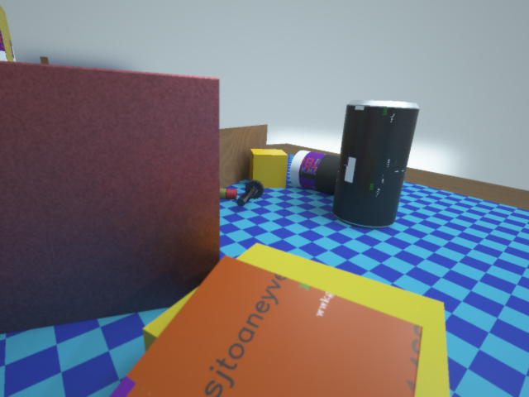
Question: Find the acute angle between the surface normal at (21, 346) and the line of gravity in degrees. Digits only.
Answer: 0

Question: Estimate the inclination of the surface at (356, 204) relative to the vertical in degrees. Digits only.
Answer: 0

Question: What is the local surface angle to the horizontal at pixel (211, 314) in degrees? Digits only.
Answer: 20

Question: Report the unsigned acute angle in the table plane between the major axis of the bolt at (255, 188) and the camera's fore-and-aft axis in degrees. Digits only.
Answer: 14

